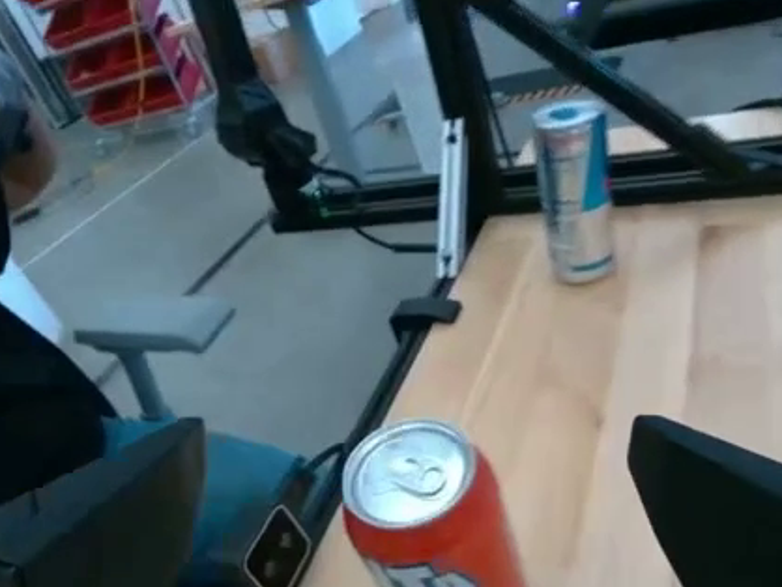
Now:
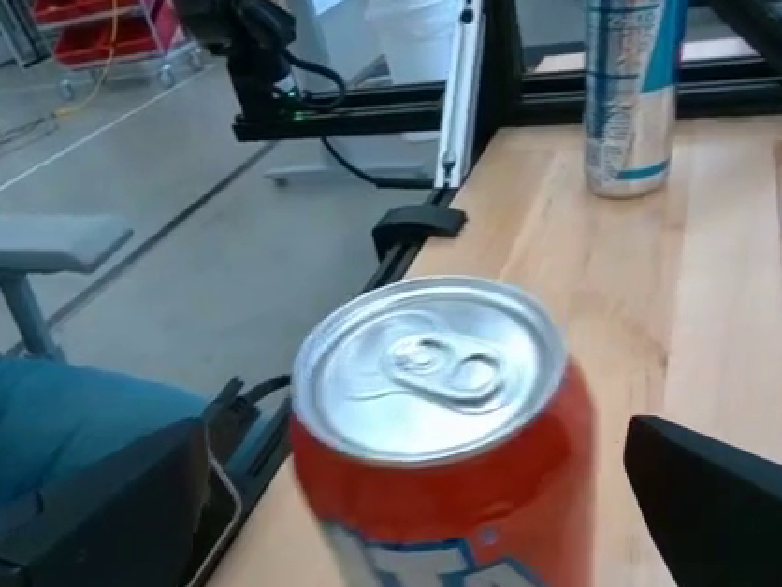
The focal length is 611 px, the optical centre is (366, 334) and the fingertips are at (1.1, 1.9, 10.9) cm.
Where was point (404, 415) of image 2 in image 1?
[398, 502]
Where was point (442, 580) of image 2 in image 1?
[422, 582]
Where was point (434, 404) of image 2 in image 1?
[412, 496]
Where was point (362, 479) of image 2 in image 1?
[380, 536]
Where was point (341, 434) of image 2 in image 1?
[369, 514]
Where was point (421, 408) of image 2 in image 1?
[406, 498]
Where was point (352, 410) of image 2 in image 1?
[374, 500]
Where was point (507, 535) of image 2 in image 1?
[452, 558]
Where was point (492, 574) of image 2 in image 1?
[447, 578]
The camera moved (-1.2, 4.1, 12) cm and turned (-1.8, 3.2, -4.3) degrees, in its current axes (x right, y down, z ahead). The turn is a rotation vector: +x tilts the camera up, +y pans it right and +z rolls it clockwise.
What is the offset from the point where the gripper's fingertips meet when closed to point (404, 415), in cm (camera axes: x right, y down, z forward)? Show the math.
Same point in image 1: (398, 502)
Lens distortion: small
With the camera's turn undone = (398, 502) rotated by (1.8, -3.2, 4.3) degrees = (352, 482)
Parallax in y = 482 - 415 = 67 px
Pixels from centre = 482 - 334 = 148 px
Depth = (focal length × move down - pixels from centre × move ahead) / parallax = (611 × 4.1 - 148 × 12) / 67 = (2505.1 - 1776) / 67 = 729.1 / 67 = 10.9 cm
Right of the camera = (x - centre x) × depth / focal length = (404 - 366) × 10.9 / 611 = 0.7 cm
Down from the camera = (y - centre y) × depth / focal length = (415 - 334) × 10.9 / 611 = 1.4 cm
From the fingertips = (right, down, depth) - fingertips = (0.7, 1.4, 10.9) - (1.1, 1.9, 10.9) = (-0.4, -0.5, 0.0) cm
Would the fingertips close on that exact spot? yes
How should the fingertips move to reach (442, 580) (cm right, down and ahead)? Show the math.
Same point in image 1: (422, 582)
Lens distortion: small
With the camera's turn undone = (422, 582) rotated by (1.8, -3.2, 4.3) degrees = (370, 561)
Parallax in x = 370 - 442 = -72 px
Pixels from centre = 370 - 366 = 4 px
Depth = (focal length × move right - pixels from centre × move ahead) / parallax = (611 × (-1.2) - 4 × 12) / (-72) = (-733.2 - 48) / (-72) = -781.2 / (-72) = 10.9 cm
Right of the camera = (x - centre x) × depth / focal length = (442 - 366) × 10.9 / 611 = 1.4 cm
Down from the camera = (y - centre y) × depth / focal length = (580 - 334) × 10.9 / 611 = 4.4 cm
From the fingertips = (right, down, depth) - fingertips = (1.4, 4.4, 10.9) - (1.1, 1.9, 10.9) = (0.3, 2.5, 0.0) cm
Would the fingertips close on that exact spot? no
